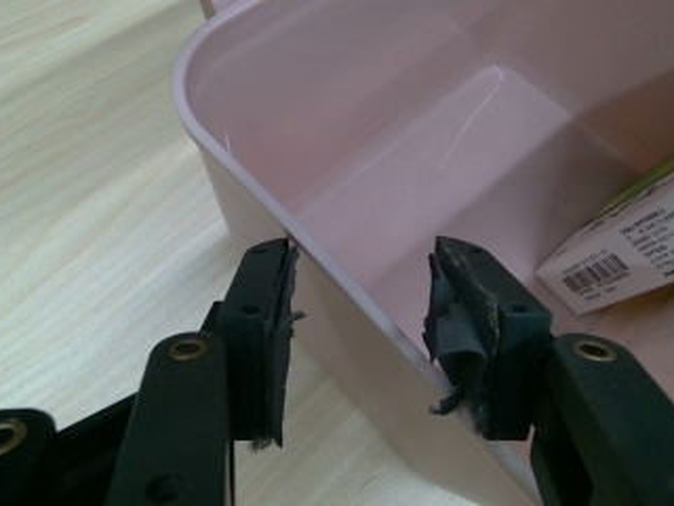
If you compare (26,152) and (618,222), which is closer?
(618,222)

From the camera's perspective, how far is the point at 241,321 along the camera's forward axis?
2.78 inches

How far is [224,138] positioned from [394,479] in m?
0.155

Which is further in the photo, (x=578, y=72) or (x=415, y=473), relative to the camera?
(x=578, y=72)

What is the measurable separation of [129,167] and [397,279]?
153 millimetres

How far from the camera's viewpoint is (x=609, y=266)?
0.637 ft

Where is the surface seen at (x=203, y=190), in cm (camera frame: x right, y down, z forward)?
(-7.1, -3.3, 23.8)

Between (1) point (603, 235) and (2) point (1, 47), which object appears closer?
(1) point (603, 235)

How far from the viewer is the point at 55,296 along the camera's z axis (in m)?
0.211

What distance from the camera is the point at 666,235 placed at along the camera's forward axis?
0.165 metres

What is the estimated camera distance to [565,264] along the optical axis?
0.214m

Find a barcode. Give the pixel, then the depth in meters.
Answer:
(597, 273), 0.202 meters

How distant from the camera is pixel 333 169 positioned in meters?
0.238

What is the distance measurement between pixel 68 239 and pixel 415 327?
17.7cm

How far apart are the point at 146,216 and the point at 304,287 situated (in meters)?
0.151

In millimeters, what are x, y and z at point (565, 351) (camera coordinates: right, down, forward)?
(33, 14, 68)

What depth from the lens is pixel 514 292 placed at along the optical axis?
0.078 metres

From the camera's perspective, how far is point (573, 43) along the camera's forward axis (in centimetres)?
24.2

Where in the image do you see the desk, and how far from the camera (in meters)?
(11,190), 0.229 meters
